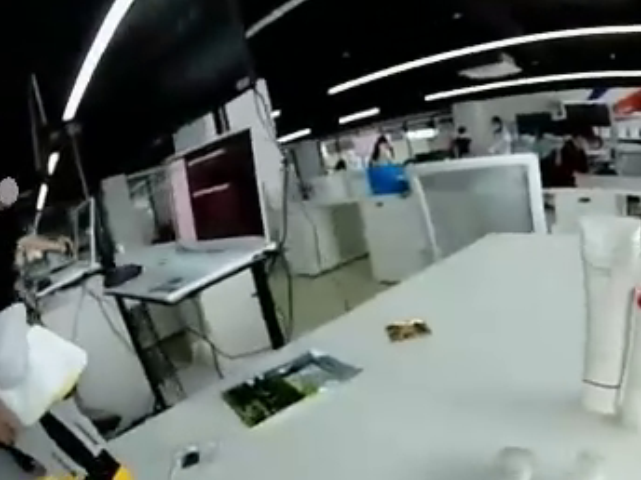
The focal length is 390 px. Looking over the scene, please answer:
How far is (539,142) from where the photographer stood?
4401 millimetres

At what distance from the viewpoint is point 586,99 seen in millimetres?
3948

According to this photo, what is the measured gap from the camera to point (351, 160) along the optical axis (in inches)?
209.10

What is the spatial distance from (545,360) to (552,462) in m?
0.178

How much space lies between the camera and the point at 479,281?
72.2 centimetres

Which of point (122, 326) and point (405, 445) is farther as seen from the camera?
point (122, 326)

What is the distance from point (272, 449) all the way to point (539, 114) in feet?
17.177

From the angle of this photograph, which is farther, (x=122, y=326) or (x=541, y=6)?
(x=541, y=6)

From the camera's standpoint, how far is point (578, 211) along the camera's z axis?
6.285 ft

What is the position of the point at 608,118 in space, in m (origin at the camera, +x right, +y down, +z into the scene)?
(3.337, -1.619, 3.603)

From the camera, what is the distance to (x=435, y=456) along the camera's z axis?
0.290 metres

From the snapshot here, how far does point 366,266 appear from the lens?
3.915 meters

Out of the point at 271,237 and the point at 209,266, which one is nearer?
the point at 209,266

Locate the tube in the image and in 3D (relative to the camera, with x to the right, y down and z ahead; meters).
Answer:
(604,309), at (0.238, 0.047, 0.265)

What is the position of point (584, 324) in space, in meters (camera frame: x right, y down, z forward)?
(0.368, 0.102, 0.452)

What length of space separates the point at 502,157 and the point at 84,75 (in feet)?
9.641

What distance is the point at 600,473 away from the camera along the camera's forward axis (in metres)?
0.184

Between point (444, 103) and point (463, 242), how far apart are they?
15.155 feet
